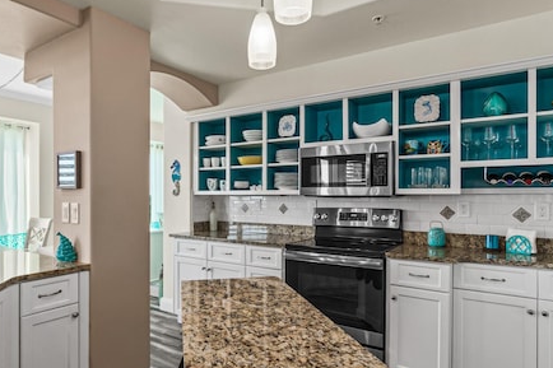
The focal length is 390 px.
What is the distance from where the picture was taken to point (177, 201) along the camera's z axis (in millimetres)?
4334

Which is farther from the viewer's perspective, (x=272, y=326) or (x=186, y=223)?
(x=186, y=223)

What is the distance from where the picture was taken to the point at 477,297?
2.56m

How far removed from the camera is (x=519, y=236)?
281 cm

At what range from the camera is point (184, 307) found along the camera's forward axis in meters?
1.43

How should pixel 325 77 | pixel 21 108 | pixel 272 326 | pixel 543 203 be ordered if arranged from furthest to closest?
pixel 21 108 > pixel 325 77 > pixel 543 203 > pixel 272 326

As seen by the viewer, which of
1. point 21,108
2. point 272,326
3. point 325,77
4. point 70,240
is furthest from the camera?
point 21,108

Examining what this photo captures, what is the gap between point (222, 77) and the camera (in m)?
3.90

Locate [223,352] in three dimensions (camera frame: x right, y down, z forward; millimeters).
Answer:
(-145, 455, 1017)

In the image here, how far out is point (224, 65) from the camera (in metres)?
3.57

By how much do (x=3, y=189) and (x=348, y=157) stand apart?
197 inches

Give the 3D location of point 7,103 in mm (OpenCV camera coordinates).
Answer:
(-3890, -1157, 5328)

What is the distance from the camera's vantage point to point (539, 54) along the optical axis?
2.73 meters

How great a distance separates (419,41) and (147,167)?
228 cm

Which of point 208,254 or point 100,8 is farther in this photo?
point 208,254

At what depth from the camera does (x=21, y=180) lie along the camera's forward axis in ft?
18.2

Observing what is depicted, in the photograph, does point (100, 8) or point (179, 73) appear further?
point (179, 73)

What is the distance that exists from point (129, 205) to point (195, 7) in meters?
1.37

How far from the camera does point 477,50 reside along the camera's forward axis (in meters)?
2.93

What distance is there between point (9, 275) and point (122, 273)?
0.70 metres

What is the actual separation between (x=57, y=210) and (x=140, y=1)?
144 centimetres

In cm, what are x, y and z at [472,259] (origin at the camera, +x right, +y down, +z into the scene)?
(126, 49, 261)

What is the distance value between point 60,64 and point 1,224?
4.02 metres
